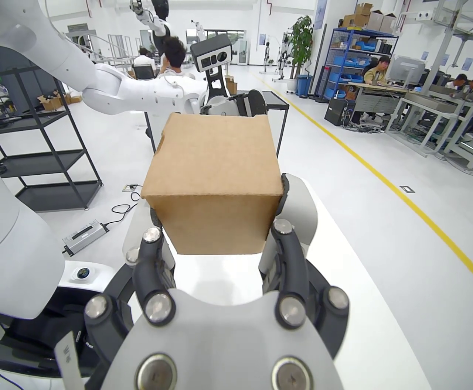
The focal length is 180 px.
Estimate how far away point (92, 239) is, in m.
1.171
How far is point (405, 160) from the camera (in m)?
2.243
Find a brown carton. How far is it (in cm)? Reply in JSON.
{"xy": [211, 184], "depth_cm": 10.0}
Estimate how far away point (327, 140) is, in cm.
264.8
